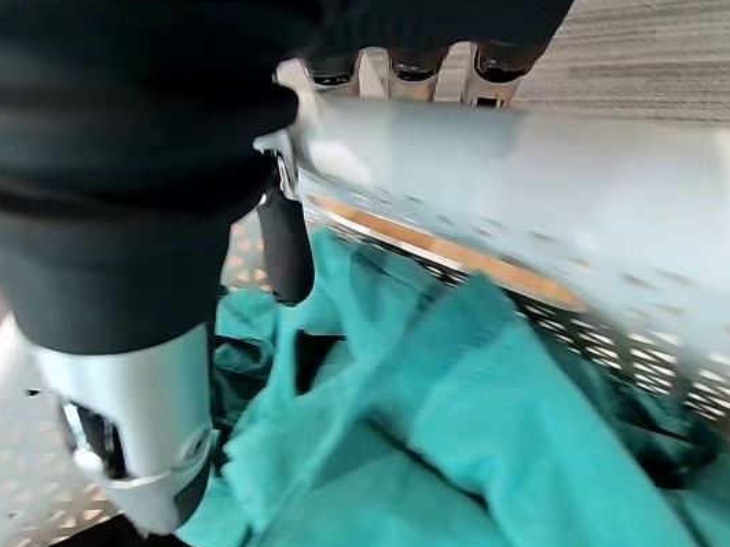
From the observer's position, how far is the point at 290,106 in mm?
65

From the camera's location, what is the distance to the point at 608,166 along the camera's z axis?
0.073m

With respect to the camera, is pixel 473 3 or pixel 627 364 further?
pixel 627 364

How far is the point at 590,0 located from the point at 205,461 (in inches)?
37.62

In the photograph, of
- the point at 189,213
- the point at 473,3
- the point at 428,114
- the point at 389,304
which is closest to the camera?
the point at 189,213

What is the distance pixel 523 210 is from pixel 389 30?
42mm

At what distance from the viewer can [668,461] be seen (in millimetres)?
126

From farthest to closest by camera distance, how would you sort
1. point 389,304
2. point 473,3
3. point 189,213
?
point 389,304 > point 473,3 > point 189,213

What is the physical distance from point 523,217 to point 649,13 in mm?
840

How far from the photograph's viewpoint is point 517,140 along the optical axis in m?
0.083

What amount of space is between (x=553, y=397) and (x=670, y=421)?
0.048 metres

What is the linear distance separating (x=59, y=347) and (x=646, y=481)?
12.6cm

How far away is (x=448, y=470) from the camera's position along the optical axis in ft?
0.391

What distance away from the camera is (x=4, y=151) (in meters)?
0.043

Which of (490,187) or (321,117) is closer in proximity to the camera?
(490,187)

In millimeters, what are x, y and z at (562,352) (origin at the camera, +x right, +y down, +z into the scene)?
(61, 24, 133)

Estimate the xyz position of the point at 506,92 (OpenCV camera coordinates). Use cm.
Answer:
(4.3, -5.5, 13.2)

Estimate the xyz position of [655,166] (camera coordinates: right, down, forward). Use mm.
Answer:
(46, -17, 69)

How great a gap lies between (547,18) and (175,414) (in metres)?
0.099

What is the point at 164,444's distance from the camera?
0.066 meters

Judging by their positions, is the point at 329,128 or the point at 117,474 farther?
the point at 329,128

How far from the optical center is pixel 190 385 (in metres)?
0.065

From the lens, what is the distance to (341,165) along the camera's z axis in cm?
11.5
